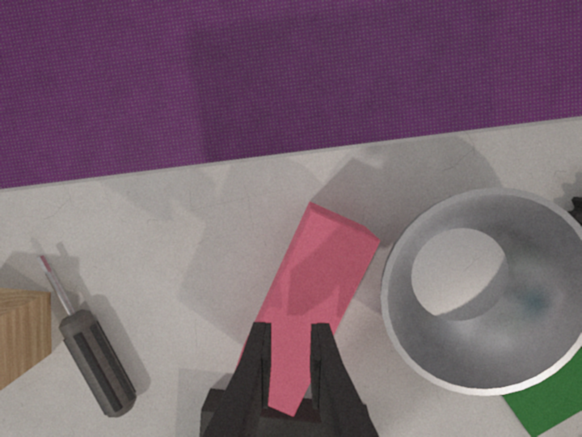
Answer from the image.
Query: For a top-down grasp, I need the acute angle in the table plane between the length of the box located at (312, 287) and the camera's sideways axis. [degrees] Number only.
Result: 66
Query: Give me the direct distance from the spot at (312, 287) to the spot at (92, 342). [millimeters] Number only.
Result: 129
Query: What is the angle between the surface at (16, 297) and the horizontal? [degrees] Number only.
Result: 90
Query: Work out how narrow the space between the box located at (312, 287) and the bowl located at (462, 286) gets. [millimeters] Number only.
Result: 8
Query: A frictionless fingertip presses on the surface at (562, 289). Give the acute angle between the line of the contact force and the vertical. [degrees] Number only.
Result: 65
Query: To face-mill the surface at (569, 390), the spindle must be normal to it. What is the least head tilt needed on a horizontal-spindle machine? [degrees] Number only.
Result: 90
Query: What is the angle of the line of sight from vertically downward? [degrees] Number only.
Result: 8
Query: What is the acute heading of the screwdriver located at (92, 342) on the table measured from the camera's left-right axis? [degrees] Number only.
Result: 66
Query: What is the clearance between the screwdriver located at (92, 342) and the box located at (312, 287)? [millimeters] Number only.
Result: 67
